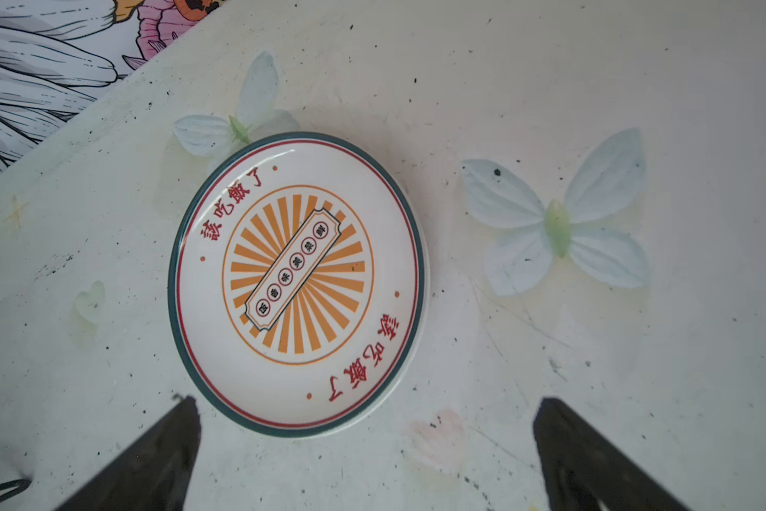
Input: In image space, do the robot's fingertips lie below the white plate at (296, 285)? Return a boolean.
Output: True.
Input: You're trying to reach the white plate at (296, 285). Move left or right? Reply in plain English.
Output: Relative to the gripper, the white plate at (296, 285) is on the left.
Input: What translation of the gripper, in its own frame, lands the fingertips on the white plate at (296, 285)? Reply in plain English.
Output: In the tool frame, the offset from the fingertips to the white plate at (296, 285) is 4.6 cm to the left, 5.4 cm down and 13.0 cm forward.
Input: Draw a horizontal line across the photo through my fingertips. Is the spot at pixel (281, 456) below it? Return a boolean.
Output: True.
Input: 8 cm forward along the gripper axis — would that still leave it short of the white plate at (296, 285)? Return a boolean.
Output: True
